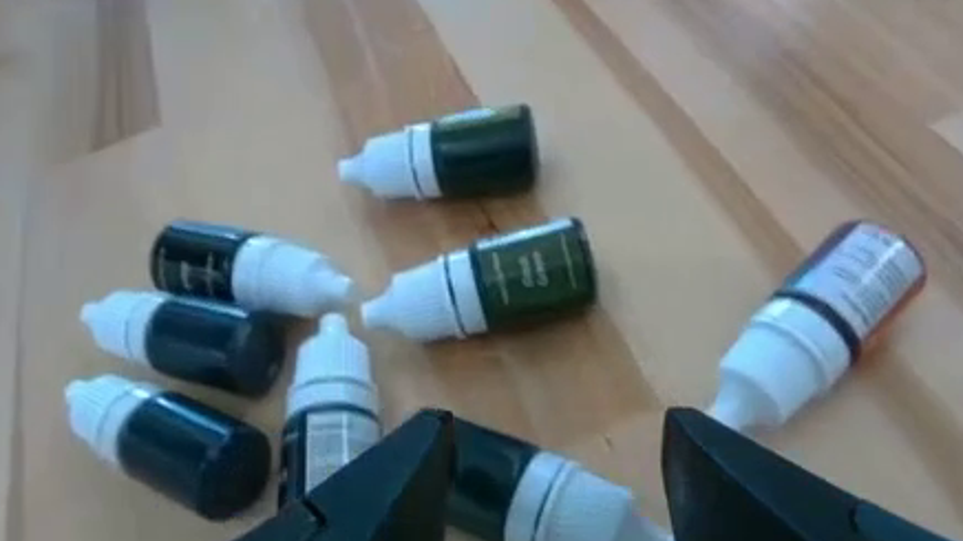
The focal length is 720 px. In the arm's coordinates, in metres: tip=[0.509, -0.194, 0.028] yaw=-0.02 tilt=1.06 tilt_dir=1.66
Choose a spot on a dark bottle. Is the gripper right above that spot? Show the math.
Dark bottle: at (531, 502)
Going straight down, the gripper lands at: (567, 469)
Error right in the picture ≈ -0.006 m
Error up in the picture ≈ -0.005 m
Picture right, in the arm's axes = (cos(yaw), sin(yaw)) = (cos(-0.02), sin(-0.02)) = (1.000, -0.020)
Picture up, in the arm's axes = (-sin(yaw), cos(yaw)) = (0.020, 1.000)
Move = error right · picture right + error up · picture up = -0.006 · (1.000, -0.020) + (-0.005) · (0.020, 1.000) = (-0.006, -0.005) m
Target = tip + move = (0.509, -0.194) + (-0.006, -0.005) = (0.503, -0.199) m
Length of the move = √((-0.006)² + (-0.005)²) = 0.008 m
Lined up (within 0.02 m)? 0.008 < 0.02, so yes
